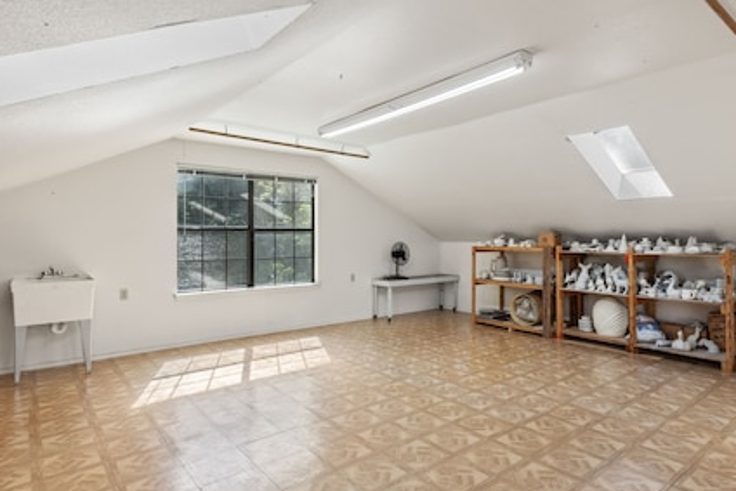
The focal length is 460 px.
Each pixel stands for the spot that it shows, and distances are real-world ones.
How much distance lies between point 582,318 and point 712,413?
7.67 ft

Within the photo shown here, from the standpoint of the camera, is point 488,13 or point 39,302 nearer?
point 488,13

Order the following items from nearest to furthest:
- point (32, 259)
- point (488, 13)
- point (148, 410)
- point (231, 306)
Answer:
1. point (488, 13)
2. point (148, 410)
3. point (32, 259)
4. point (231, 306)

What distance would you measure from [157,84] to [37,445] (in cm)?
250

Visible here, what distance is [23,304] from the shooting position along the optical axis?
164 inches

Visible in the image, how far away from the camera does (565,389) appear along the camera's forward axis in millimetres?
3835

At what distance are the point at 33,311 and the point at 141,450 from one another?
2.03 m

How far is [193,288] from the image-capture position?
5674 mm

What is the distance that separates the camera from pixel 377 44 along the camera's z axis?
2.84 metres

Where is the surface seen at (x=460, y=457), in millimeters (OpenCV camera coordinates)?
(561, 1251, 2739)

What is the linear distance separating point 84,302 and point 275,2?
3926 mm

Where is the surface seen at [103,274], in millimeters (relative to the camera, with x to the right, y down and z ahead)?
(-2720, 298, 5035)

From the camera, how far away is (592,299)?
19.4ft

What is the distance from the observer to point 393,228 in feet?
24.3

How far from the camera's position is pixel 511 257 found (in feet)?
22.9

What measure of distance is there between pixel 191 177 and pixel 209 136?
0.68m

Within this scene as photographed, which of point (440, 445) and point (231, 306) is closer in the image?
point (440, 445)

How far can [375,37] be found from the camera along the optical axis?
275cm

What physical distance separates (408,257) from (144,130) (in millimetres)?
4659

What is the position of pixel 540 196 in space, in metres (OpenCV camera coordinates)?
(2.07, -0.58, 5.34)

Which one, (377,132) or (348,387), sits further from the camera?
(377,132)

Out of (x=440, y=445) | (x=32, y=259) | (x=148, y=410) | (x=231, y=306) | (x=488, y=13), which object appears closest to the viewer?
(x=488, y=13)

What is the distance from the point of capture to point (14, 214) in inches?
181
